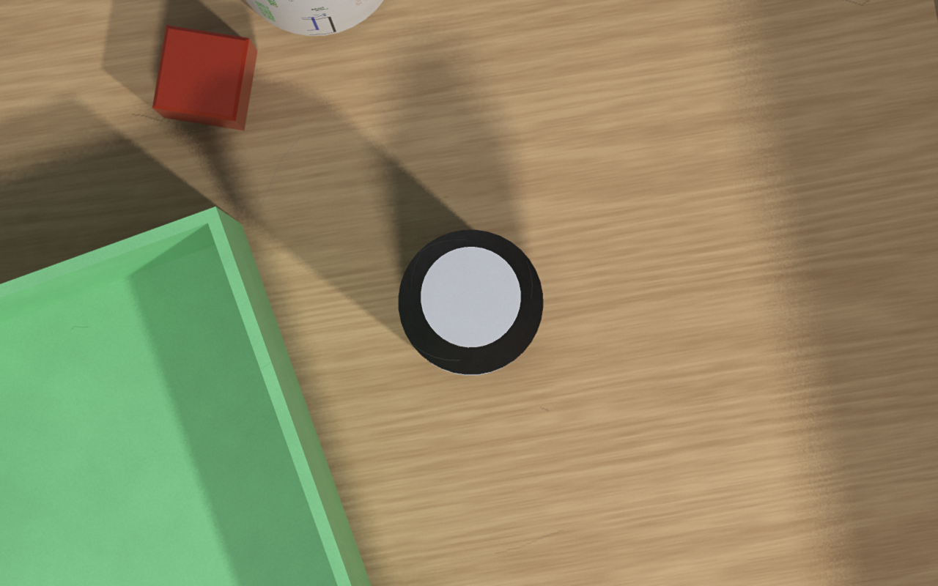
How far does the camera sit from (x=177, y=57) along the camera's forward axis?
705 millimetres

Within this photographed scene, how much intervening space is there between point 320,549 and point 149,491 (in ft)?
0.216

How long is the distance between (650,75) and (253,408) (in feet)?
0.624

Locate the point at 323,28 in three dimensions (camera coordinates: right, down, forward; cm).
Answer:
(-5.2, -9.5, 71.7)

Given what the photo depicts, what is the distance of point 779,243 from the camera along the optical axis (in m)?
0.732

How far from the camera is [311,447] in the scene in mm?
689

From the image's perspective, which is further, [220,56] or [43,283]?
[220,56]

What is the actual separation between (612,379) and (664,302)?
0.034 metres

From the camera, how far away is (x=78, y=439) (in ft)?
2.383

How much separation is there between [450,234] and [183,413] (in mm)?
147

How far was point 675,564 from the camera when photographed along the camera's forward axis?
72.7 cm

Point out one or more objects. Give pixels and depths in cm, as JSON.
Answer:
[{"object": "bottle", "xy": [470, 302], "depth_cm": 59.7}]

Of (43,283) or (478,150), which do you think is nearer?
(43,283)

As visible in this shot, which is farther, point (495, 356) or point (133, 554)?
point (133, 554)

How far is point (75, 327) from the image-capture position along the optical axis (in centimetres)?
72.8

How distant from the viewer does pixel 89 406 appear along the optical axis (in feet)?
2.385

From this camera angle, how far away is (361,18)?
0.725 meters

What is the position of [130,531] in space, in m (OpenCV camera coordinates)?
(-0.123, 0.087, 0.725)
